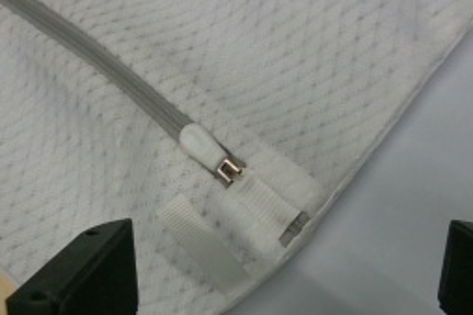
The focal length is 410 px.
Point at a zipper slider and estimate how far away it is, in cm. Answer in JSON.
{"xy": [200, 144], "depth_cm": 15.1}
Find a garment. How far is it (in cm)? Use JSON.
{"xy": [32, 151], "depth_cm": 17.0}
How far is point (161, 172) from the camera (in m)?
0.156
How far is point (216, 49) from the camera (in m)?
0.162
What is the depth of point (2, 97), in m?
0.178
